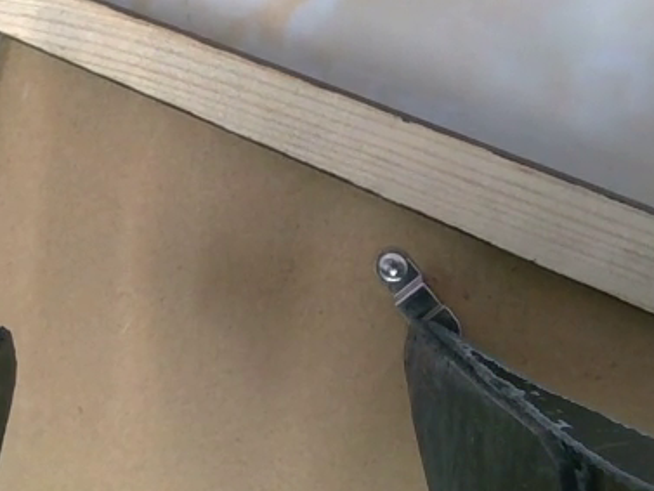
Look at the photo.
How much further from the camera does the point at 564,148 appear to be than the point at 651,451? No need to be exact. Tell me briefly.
Roughly 6 centimetres.
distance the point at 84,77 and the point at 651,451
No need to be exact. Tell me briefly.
Just about 15 centimetres.
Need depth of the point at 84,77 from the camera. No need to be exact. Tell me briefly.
18 centimetres or so.
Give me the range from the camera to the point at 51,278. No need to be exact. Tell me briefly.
Estimated at 19 centimetres.
